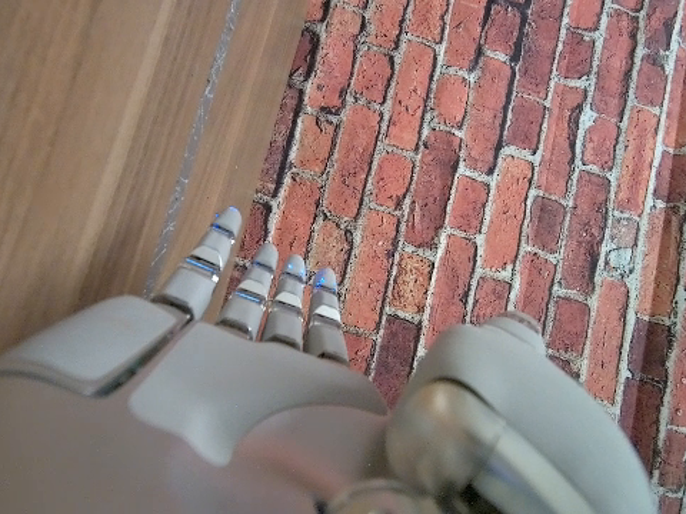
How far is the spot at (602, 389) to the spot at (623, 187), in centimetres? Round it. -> 32 cm
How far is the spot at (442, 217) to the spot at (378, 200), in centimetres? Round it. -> 11 cm
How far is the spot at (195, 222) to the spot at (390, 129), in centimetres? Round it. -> 38 cm
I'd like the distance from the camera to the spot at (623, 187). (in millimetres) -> 604 mm
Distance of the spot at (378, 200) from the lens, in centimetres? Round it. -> 54 cm
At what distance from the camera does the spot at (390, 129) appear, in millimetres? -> 553 mm
